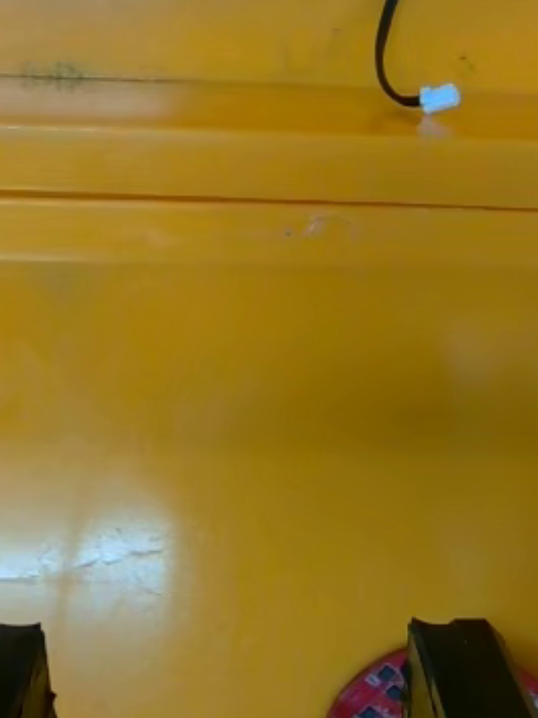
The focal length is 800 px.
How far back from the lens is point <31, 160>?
approx. 0.168 metres
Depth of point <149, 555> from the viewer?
approx. 0.289 metres
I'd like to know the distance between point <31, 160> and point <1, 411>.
approx. 0.118 metres
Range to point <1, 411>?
approx. 0.262 metres
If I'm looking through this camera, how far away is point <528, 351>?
approx. 0.265 metres
